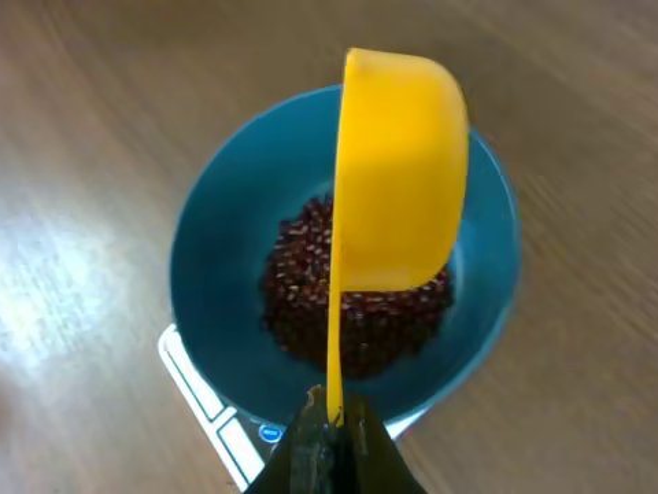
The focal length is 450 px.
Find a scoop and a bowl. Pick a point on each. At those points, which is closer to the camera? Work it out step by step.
Scoop: at (398, 163), depth ≈ 9.4 cm
Bowl: at (213, 218), depth ≈ 24.8 cm
Comparison: 9.4 < 24.8
Closer: scoop
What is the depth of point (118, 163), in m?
0.395
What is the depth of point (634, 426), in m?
0.241
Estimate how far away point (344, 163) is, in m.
0.093
